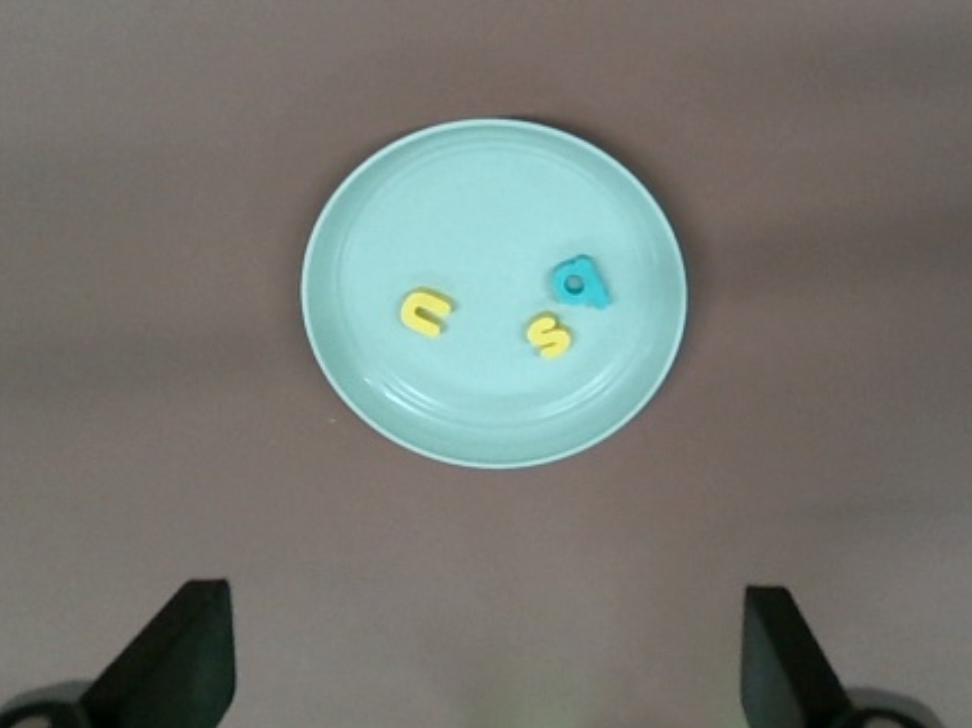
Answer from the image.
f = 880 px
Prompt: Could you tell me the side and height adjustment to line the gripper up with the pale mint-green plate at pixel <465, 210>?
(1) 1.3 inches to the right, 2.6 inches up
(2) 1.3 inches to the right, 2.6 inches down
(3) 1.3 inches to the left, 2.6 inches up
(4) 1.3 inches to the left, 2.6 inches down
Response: (3)

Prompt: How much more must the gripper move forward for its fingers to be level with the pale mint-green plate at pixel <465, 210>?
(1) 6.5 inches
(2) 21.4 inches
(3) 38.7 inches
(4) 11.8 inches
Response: (4)

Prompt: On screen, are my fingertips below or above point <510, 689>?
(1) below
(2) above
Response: (2)

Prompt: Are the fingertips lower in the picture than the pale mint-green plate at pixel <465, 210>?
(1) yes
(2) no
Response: (1)

